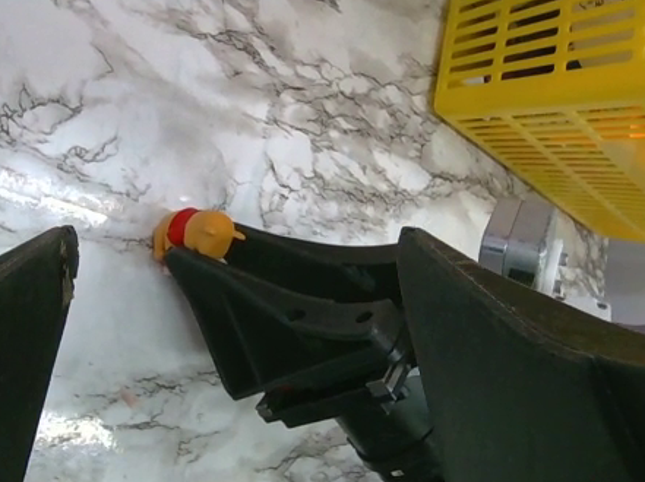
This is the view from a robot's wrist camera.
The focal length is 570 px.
the depth at the basket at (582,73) in millimetres? No need to be exact. Answer: 376 mm
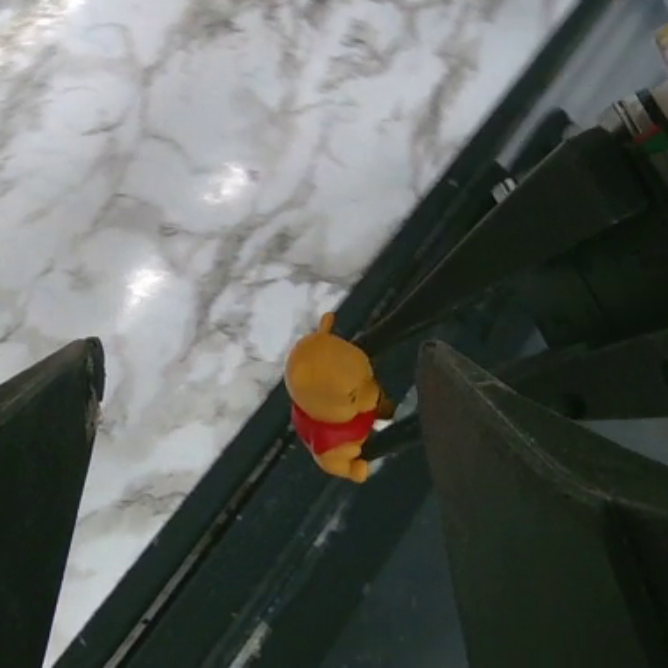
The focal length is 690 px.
the depth at the orange bear toy in millimetres? No need to be exact. Answer: 194 mm
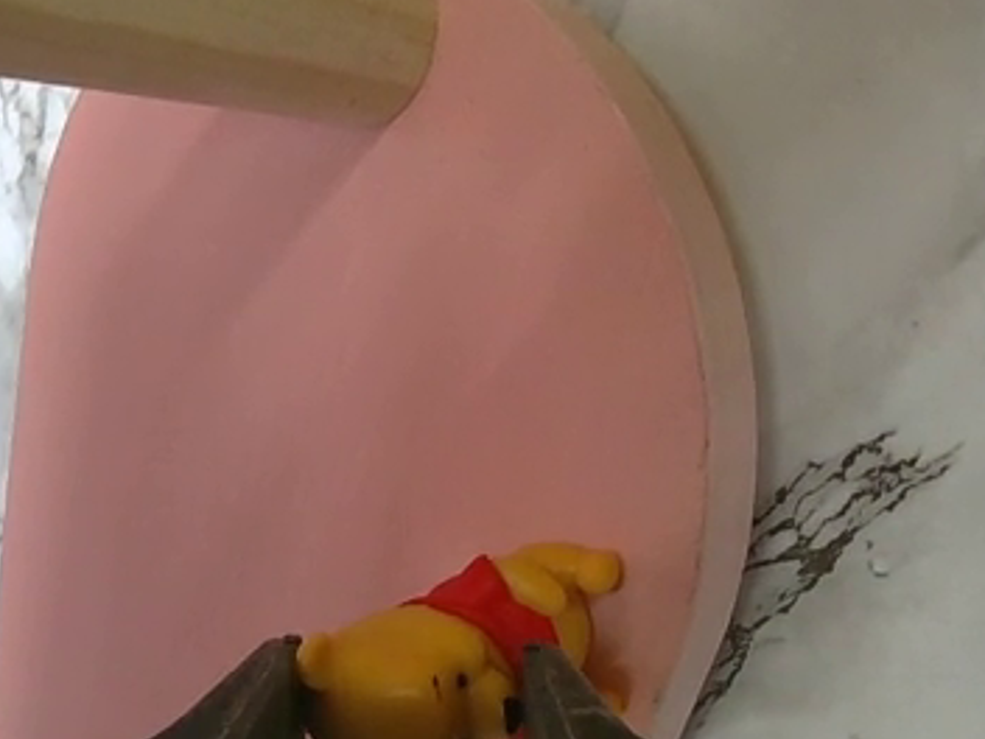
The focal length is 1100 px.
the depth at the red shirt at (479,597) in millimetres? No need to be exact. Answer: 151 mm
